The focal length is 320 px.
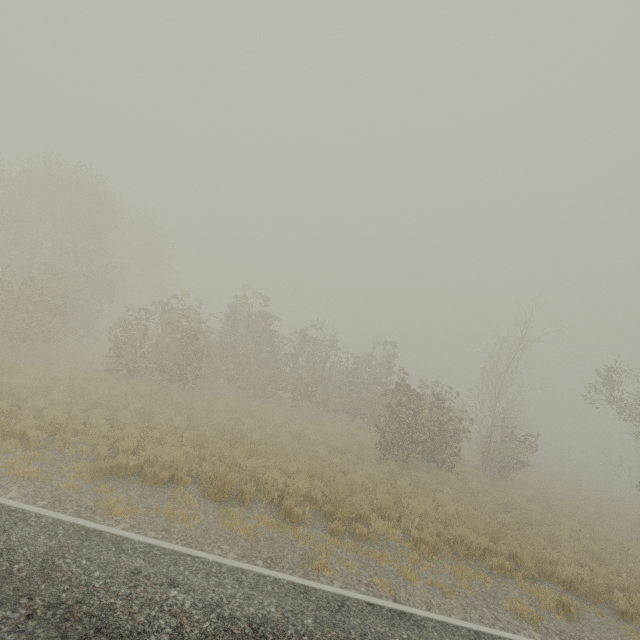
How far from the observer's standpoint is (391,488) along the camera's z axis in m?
12.1

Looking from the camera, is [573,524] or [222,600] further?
[573,524]

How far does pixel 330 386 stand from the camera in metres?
26.5

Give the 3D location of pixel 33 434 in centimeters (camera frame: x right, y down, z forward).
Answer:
(-654, 261, 730)

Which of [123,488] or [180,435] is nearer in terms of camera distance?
[123,488]

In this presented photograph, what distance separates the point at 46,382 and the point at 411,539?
13433 mm

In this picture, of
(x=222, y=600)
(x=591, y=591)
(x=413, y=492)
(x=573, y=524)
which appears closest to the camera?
(x=222, y=600)

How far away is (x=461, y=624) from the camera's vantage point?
5523 millimetres

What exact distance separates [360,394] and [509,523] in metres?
13.9

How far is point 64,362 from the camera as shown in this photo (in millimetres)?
16062

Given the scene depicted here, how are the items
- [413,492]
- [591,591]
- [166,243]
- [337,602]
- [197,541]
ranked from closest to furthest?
[337,602] < [197,541] < [591,591] < [413,492] < [166,243]

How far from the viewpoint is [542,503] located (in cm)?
1656

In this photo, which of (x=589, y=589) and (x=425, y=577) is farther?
(x=589, y=589)

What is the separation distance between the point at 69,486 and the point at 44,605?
3.36 meters

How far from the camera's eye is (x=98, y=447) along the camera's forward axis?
800 cm

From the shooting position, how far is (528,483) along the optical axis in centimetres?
2269

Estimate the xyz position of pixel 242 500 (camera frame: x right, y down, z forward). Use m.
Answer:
(-1.91, 4.46, 7.91)

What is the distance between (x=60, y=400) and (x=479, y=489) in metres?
18.8

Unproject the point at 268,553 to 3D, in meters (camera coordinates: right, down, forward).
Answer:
(-0.99, 4.49, 6.15)

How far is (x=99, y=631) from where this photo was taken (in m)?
3.48

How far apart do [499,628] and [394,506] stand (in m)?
4.14

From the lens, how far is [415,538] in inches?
329
